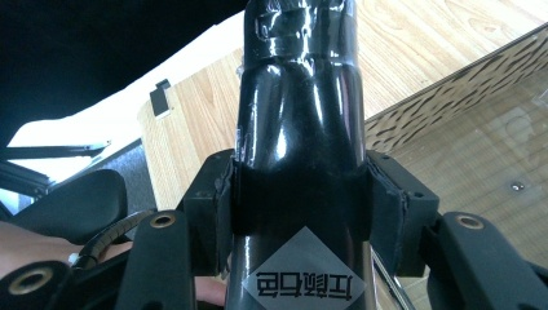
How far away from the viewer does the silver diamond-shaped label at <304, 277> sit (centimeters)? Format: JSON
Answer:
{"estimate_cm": 8}
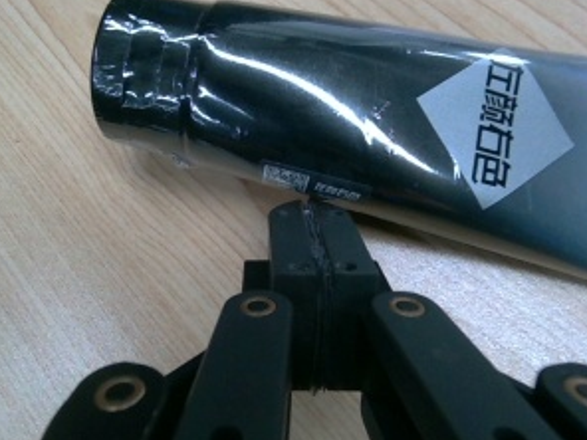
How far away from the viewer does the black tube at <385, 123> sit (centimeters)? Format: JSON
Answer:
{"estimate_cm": 10}
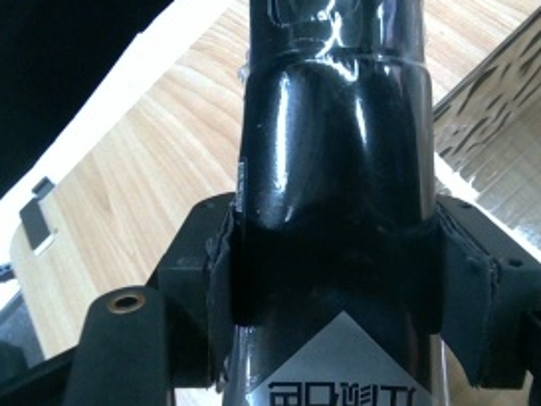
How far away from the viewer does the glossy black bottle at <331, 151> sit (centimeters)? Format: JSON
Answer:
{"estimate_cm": 8}
